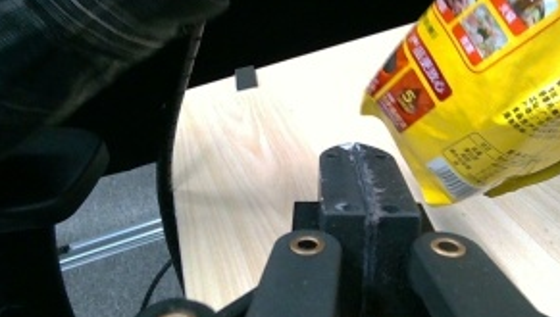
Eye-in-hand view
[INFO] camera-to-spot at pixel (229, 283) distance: 24 cm
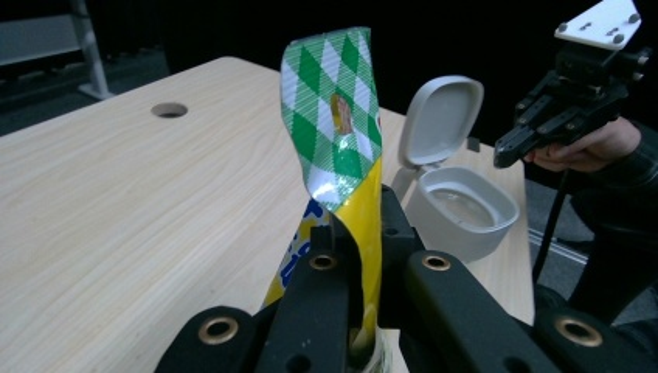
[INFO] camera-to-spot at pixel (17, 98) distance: 165 cm
